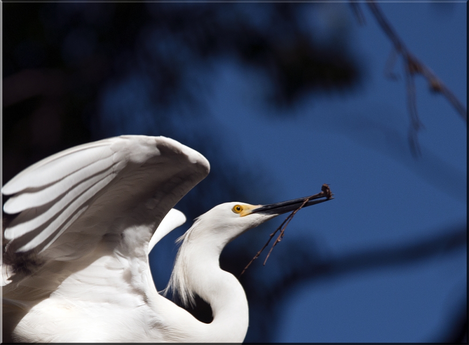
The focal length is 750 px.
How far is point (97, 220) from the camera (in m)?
0.65
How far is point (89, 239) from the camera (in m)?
0.66
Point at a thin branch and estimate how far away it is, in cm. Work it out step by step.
Position in the image: (287, 220)
Opposite edges: (239, 273), (329, 186)
Apparent size = √((329 - 239)² + (273 - 186)²) = 125 px
Real size ≈ 12.0 cm
Distance from the camera = focal length · real size / apparent size = 750 · 12.0 / 125 = 72.0 cm
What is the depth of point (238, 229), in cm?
74.8
